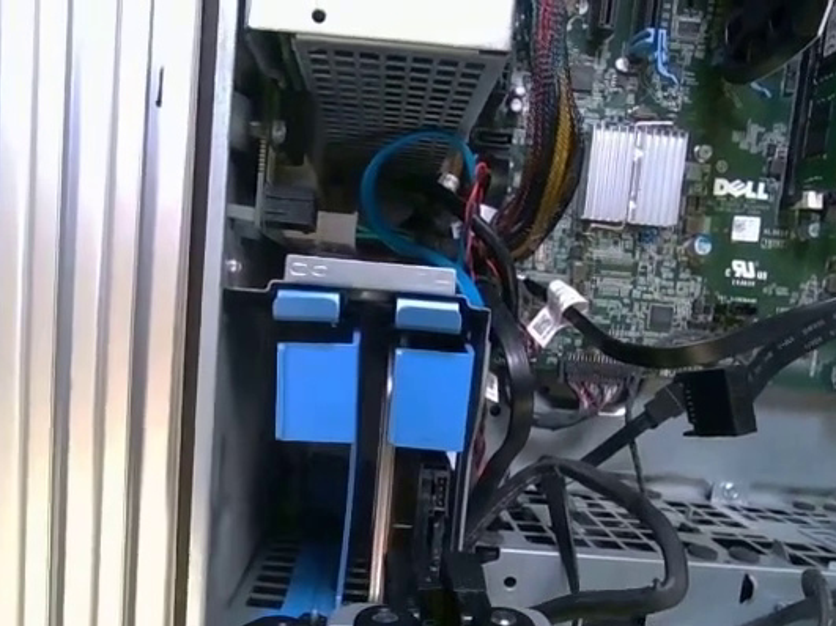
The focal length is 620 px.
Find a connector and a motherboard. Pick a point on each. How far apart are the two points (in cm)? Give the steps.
Connector: at (718, 400), depth ~ 12.3 cm
Motherboard: at (775, 228), depth ~ 29.2 cm
Difference across the image ~ 14.3 cm
Depth difference = 29.2 - 12.3 = 16.9 cm
Total distance = sqrt(difference across the image**2 + depth difference**2) = sqrt(14.3**2 + 16.9**2) = 22.1 cm
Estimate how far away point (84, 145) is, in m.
0.305
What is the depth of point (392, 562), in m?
0.174
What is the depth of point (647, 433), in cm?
31.6
